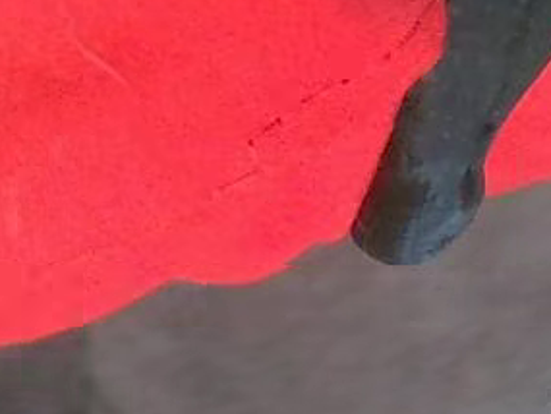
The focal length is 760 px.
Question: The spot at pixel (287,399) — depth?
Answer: Around 37.1 cm.

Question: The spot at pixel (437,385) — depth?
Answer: Around 36.4 cm.

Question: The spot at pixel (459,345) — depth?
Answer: Around 34.8 cm.

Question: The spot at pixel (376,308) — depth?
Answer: Around 33.1 cm.

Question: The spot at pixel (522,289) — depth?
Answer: Around 33.5 cm.

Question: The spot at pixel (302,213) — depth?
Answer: Around 7.5 cm.

